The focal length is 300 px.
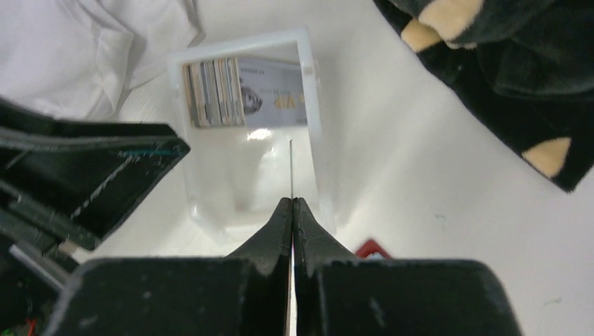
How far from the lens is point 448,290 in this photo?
0.105 ft

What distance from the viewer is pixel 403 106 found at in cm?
30.0

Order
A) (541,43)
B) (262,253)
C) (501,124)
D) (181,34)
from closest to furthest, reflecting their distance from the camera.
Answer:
(262,253) → (541,43) → (501,124) → (181,34)

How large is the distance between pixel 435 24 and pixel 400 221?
0.183 m

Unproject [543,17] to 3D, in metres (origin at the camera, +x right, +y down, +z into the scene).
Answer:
(0.156, -0.095, 0.188)

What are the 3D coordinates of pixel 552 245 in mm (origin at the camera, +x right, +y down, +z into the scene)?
(250, 74, 292)

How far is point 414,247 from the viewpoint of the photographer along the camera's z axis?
0.310m

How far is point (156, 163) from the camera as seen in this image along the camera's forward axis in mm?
199

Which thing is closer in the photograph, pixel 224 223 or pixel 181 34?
pixel 224 223

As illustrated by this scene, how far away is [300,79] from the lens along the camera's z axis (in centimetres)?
28.0

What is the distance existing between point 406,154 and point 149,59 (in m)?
0.291

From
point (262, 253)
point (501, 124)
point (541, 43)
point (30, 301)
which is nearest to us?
point (262, 253)

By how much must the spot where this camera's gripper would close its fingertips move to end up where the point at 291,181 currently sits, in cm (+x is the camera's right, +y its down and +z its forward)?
(-0.3, -0.4, 17.1)

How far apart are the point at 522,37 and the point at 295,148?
20.3 centimetres

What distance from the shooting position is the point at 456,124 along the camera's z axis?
29.5 centimetres

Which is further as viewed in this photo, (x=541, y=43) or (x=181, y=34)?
(x=181, y=34)

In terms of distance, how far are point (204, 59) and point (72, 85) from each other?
17.5cm

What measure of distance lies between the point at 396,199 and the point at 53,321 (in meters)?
0.306

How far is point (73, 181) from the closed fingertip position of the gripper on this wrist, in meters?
0.128

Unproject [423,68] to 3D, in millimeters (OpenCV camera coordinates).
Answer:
(125, -98, 294)

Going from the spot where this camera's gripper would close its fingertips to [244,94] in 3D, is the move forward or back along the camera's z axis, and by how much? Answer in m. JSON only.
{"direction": "forward", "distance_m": 0.097}

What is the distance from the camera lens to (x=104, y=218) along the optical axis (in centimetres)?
18.4

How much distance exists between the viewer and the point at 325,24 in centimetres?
30.3

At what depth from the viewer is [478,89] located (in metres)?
0.277

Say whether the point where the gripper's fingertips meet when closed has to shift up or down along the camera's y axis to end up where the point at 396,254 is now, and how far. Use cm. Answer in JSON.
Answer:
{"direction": "down", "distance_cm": 7.2}

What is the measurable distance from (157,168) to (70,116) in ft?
0.666
